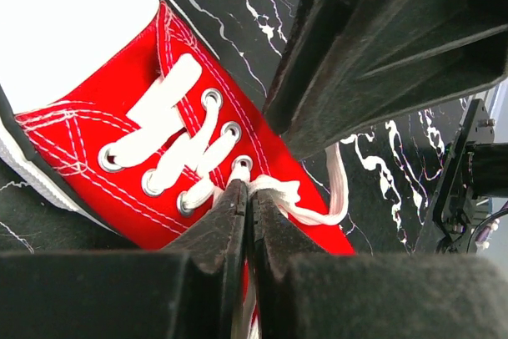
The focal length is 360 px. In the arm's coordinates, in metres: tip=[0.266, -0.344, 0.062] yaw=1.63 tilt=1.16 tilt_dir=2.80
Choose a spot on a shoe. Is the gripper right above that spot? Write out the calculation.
Shoe: at (103, 100)
Going straight down, the gripper lands at: (189, 191)
Gap right in the picture ≈ -0.058 m
Gap up in the picture ≈ 0.029 m
Picture right, in the arm's axes = (cos(yaw), sin(yaw)) = (cos(1.63), sin(1.63)) = (-0.059, 0.998)
Picture up, in the arm's axes = (-sin(yaw), cos(yaw)) = (-0.998, -0.059)
Move = gap right × picture right + gap up × picture up = -0.058 × (-0.059, 0.998) + 0.029 × (-0.998, -0.059) = (-0.026, -0.060) m
Goal = tip + move = (0.266, -0.344) + (-0.026, -0.060) = (0.240, -0.404) m
Distance to move = √((-0.026)² + (-0.060)²) = 0.065 m
Lined up (within 0.02 m)? 0.065 ≥ 0.02, so no
